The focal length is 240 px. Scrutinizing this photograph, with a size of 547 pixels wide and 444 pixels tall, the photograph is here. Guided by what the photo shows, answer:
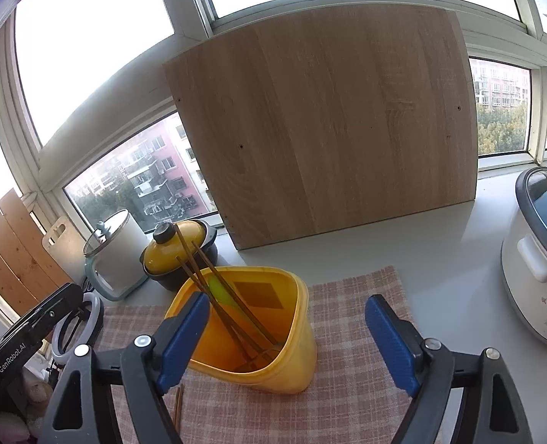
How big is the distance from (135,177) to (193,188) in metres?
0.182

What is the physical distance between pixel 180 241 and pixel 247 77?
31.4cm

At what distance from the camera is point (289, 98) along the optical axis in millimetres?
337

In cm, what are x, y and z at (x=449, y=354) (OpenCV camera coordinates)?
(6.2, 4.7, 5.6)

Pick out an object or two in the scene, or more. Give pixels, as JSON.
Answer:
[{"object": "yellow plastic utensil holder", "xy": [267, 327]}, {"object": "floral rice cooker", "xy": [546, 259]}]

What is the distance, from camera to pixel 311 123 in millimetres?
355

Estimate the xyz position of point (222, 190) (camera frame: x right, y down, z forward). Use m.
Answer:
(-0.096, -0.058, 0.431)

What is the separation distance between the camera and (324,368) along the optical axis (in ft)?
0.831

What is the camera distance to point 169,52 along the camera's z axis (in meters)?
0.320

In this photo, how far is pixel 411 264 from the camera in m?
0.330

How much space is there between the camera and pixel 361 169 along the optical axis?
38.6 cm

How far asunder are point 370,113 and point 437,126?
0.136 metres

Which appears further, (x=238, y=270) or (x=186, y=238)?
(x=186, y=238)

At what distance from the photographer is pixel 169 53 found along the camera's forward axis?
32.1 centimetres

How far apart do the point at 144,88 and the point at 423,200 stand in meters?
0.597

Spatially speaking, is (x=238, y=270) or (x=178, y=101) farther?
(x=178, y=101)

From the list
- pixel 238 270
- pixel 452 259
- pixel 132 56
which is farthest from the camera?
pixel 132 56

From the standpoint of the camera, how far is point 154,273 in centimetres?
40.9
